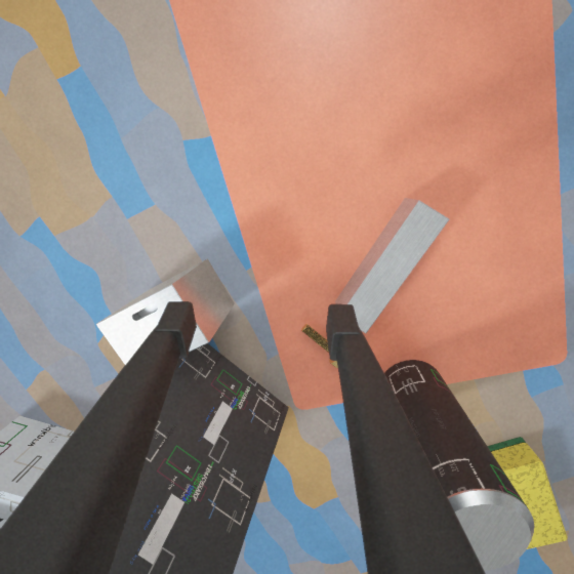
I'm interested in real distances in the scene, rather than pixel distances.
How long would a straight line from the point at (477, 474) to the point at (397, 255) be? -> Roughly 13 centimetres
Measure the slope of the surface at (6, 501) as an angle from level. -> Roughly 0°
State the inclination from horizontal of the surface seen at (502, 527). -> Roughly 0°
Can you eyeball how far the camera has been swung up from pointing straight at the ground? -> Roughly 18°
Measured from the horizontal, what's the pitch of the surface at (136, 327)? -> Roughly 0°
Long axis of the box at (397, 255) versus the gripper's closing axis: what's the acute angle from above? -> Roughly 61°
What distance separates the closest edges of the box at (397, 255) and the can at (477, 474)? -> Roughly 5 centimetres
